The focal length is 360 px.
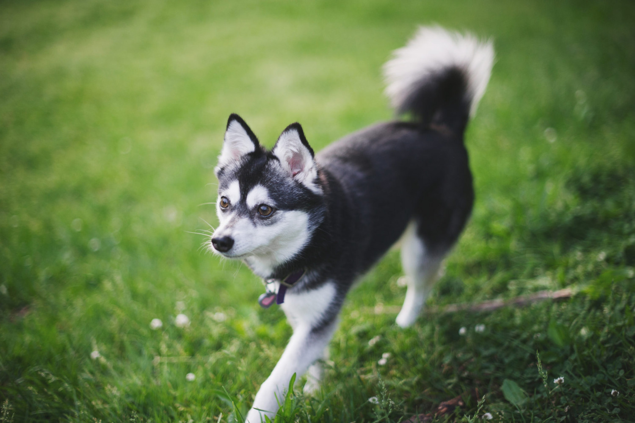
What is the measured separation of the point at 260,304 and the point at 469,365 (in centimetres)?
135

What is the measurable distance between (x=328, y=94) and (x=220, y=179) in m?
4.98

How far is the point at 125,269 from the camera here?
347cm

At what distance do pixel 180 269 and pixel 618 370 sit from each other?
3312 mm

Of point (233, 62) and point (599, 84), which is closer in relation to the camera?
point (599, 84)

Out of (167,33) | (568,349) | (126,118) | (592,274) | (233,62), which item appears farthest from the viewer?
(167,33)

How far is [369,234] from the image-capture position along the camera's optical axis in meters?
2.34

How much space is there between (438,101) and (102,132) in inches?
232

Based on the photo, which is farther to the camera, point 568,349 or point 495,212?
point 495,212

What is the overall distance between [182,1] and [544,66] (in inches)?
439

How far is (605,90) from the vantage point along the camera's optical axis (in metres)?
4.85

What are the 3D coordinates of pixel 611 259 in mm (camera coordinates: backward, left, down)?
(-2658, -2179, 356)

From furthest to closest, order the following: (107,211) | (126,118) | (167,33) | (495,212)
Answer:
(167,33) → (126,118) → (107,211) → (495,212)

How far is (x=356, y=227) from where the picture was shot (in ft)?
7.29

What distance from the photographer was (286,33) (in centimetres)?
965

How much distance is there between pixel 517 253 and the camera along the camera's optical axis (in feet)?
10.2

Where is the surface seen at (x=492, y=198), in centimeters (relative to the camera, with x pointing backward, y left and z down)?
(-366, -179, -13)

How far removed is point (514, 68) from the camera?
20.8 feet

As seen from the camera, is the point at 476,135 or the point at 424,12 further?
the point at 424,12

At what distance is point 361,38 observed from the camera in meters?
8.99

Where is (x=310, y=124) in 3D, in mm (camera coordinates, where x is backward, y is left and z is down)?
(-5551, 101, -1338)

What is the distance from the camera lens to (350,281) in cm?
231

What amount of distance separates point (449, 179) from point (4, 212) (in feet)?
17.8
